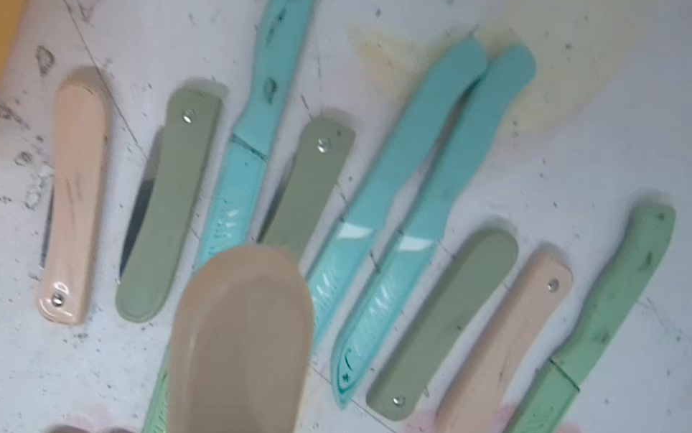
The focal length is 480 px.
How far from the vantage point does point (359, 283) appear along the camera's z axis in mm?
239

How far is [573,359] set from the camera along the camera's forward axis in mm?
273

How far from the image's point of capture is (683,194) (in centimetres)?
28.7

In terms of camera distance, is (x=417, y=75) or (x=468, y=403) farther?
(x=468, y=403)

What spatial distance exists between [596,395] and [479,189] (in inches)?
4.96

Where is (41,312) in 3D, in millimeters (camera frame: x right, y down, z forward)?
(-133, 39, 184)

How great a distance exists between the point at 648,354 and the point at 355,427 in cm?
15.6

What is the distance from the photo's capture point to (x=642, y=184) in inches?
10.98

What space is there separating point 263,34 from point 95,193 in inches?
3.66

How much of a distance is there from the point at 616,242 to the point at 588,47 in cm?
8.8

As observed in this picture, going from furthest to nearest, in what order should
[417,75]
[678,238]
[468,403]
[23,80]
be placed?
[678,238] > [468,403] > [417,75] > [23,80]

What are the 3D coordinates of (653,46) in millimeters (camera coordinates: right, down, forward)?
(131, -70, 269)

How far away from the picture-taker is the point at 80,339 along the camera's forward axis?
0.650 ft

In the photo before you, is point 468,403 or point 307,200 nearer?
point 307,200

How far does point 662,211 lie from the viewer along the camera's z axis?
272mm

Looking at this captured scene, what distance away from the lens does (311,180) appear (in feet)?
0.708

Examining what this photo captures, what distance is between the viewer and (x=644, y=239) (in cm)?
27.2

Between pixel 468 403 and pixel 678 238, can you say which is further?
pixel 678 238

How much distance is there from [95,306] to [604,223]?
0.247 metres

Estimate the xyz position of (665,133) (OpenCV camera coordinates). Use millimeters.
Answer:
(142, -34, 278)

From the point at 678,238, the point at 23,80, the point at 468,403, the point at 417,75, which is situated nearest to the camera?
the point at 23,80

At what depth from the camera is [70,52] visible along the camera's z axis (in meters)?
0.183
